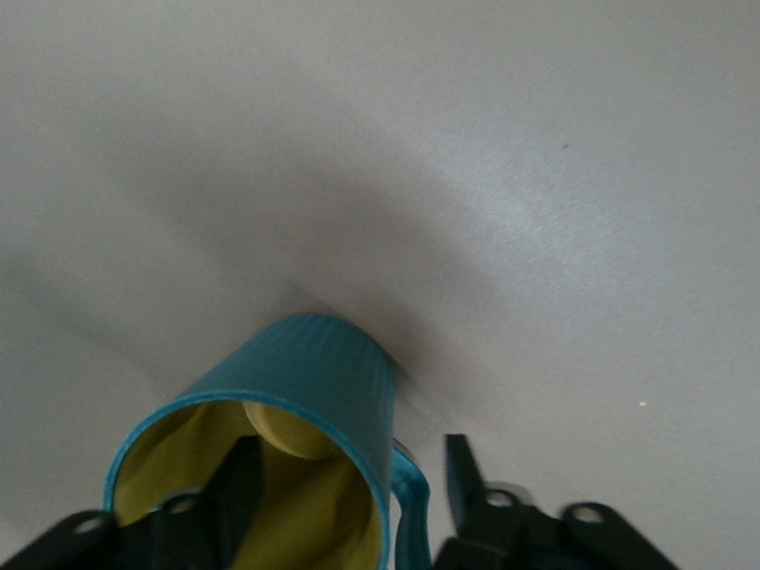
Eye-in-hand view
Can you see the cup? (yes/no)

Yes

